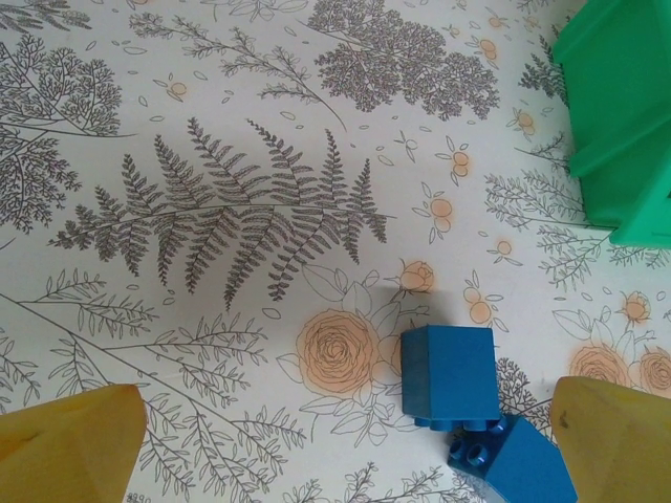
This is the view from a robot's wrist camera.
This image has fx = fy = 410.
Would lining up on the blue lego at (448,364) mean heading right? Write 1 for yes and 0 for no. 1
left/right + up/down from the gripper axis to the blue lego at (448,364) right by 1.7 in, down by 1.8 in
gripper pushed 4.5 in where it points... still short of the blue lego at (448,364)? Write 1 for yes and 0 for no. 0
